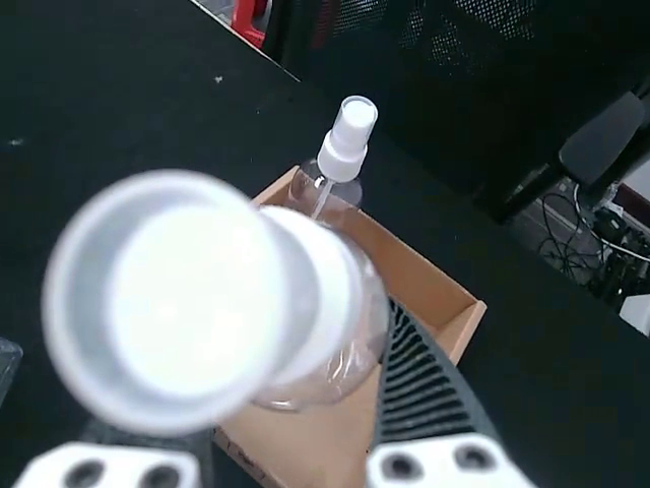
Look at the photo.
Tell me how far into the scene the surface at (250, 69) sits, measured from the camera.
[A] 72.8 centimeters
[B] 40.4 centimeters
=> B
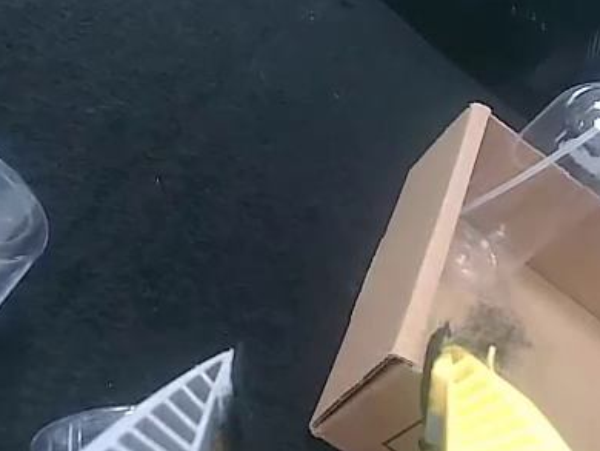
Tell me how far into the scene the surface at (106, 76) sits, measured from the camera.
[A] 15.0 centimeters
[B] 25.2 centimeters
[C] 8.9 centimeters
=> B
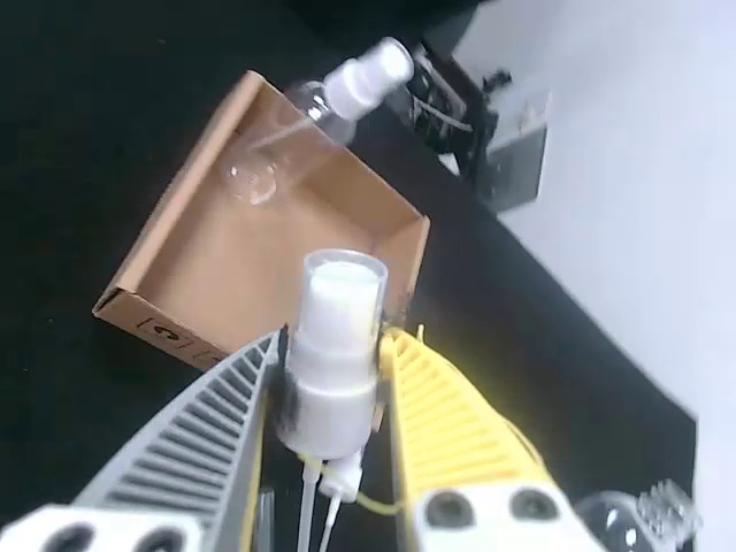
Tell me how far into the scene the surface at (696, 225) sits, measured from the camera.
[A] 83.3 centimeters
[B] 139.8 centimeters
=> A
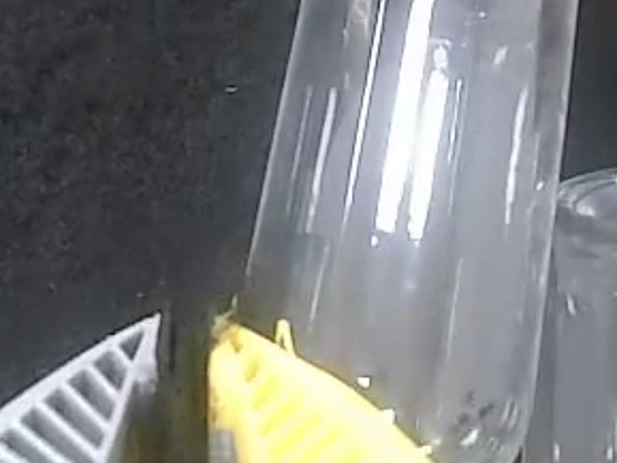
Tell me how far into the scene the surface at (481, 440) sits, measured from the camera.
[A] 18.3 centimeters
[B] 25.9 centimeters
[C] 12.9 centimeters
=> C
